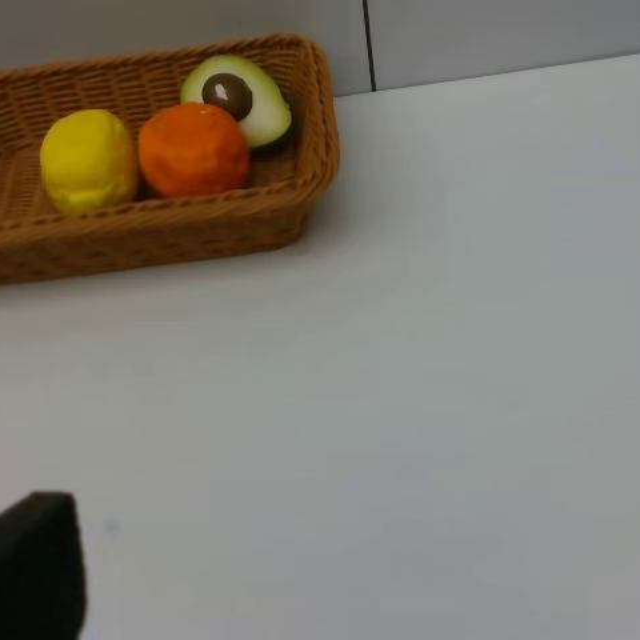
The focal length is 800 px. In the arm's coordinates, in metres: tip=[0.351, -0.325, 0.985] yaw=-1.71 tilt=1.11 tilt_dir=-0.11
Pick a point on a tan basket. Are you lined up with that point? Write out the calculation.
Tan basket: at (155, 234)
Spot straight below the gripper: below the picture
Gap right in the picture ≈ -0.156 m
Gap up in the picture ≈ 0.322 m
Picture right, in the arm's axes = (cos(yaw), sin(yaw)) = (cos(-1.71), sin(-1.71)) = (-0.139, -0.990)
Picture up, in the arm's axes = (-sin(yaw), cos(yaw)) = (0.990, -0.139)
Move = gap right * picture right + gap up * picture up = -0.156 * (-0.139, -0.990) + 0.322 * (0.990, -0.139) = (0.340, 0.110) m
Goal = tip + move = (0.351, -0.325) + (0.340, 0.110) = (0.691, -0.215) m
Distance to move = sqrt(0.340^2 + 0.110^2) = 0.357 m
Lined up (within 0.02 m)? 0.357 >= 0.02, so no
